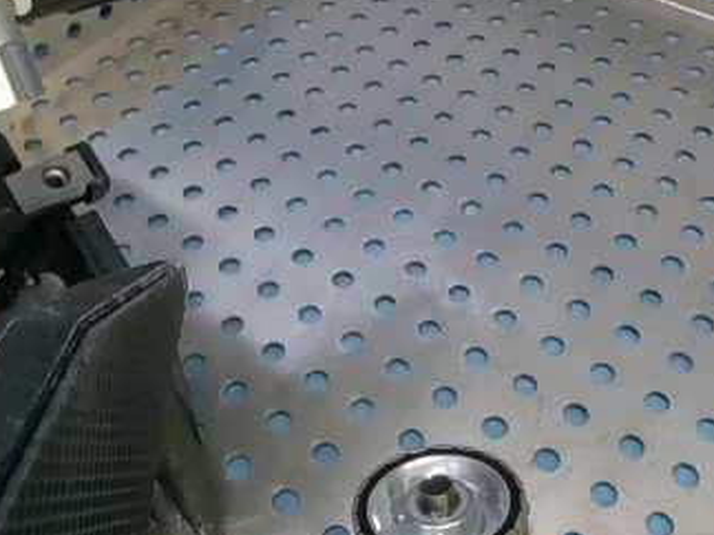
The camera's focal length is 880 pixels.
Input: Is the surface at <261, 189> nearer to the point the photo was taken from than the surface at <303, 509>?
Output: no
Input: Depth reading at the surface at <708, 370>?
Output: Looks like 22.5 centimeters.
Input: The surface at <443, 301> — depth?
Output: It's 24.4 centimeters away.
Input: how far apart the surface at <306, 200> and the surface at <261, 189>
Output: 1.6 centimeters or so.
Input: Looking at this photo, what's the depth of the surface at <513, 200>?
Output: Its depth is about 26.6 centimeters.
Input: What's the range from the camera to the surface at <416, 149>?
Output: The depth is 28.2 centimeters.
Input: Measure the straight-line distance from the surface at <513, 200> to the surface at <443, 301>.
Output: About 4.5 centimeters apart.
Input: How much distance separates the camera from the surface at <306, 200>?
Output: 26.8 centimeters.
